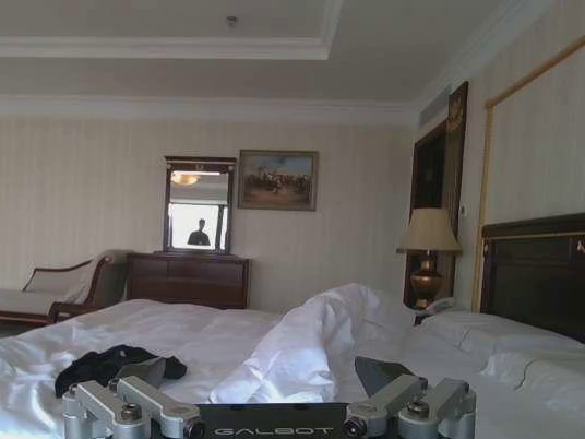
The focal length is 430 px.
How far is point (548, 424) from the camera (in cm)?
104.5
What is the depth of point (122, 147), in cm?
447.4
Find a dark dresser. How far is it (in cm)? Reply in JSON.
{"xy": [212, 281], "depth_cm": 397.0}
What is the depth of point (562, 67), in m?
2.014
